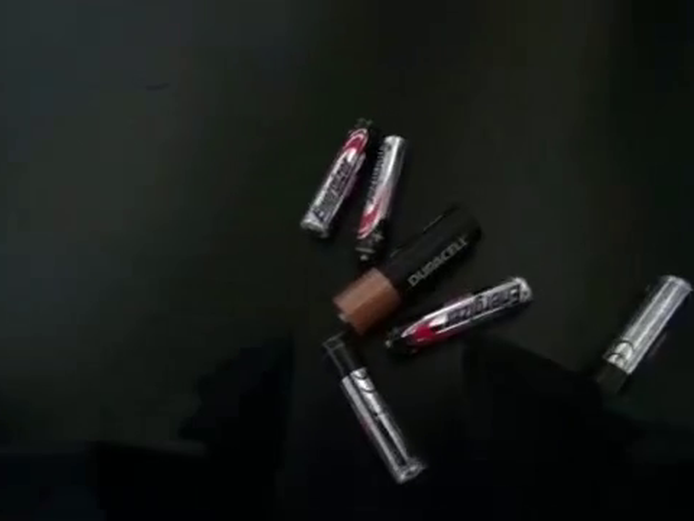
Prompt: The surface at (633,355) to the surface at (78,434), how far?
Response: About 16.6cm.

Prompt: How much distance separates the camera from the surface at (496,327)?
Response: Depth: 13.9cm.

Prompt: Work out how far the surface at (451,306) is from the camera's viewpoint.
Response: Roughly 13.6cm from the viewpoint.

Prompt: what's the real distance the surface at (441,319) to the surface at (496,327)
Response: Somewhere around 1.8cm.

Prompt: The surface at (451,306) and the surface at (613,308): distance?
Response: Somewhere around 4.7cm.

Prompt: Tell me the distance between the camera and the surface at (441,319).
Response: Roughly 13.4cm.

